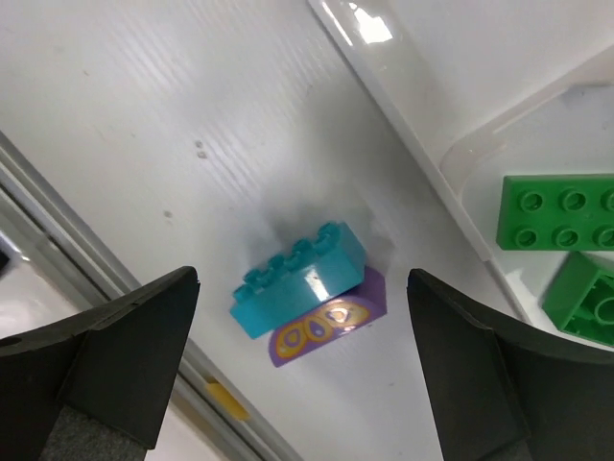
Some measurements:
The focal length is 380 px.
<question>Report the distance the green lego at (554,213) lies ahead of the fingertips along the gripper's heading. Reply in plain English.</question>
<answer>The approach-axis offset between the TCP and the green lego at (554,213) is 0.9 in.</answer>
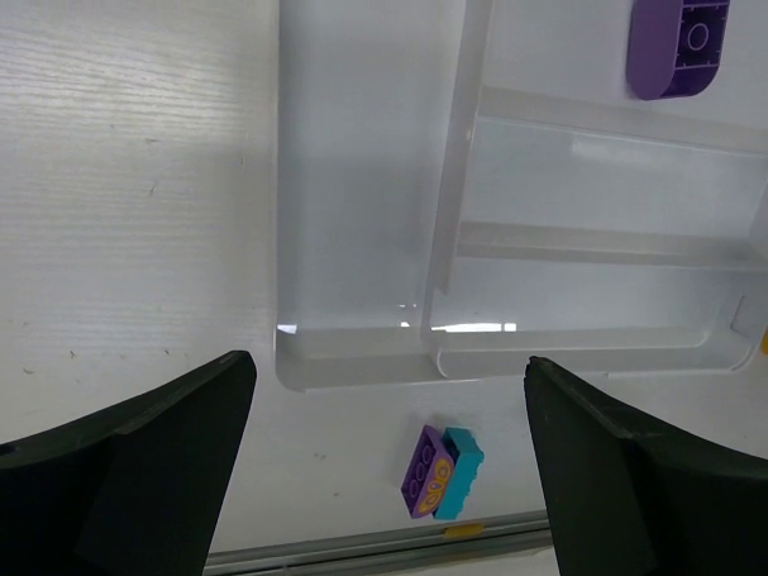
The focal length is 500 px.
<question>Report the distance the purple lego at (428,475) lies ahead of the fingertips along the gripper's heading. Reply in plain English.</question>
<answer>The approach-axis offset between the TCP and the purple lego at (428,475) is 2.1 in.</answer>
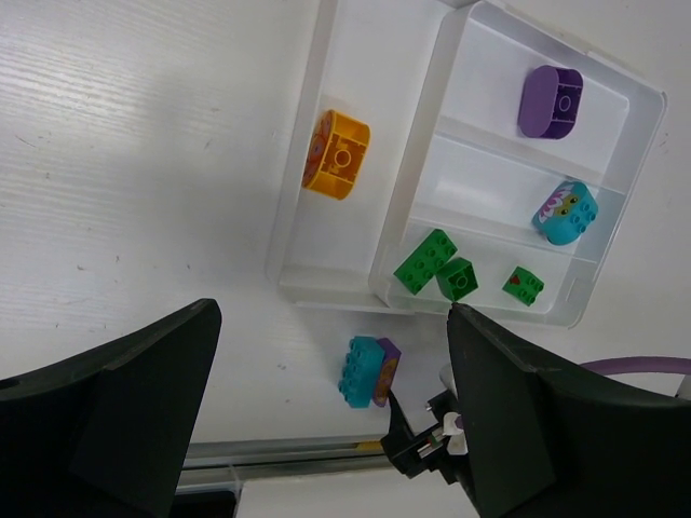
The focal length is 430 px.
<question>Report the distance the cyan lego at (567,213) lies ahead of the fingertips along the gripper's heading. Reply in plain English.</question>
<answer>The approach-axis offset between the TCP and the cyan lego at (567,213) is 9.2 in.</answer>
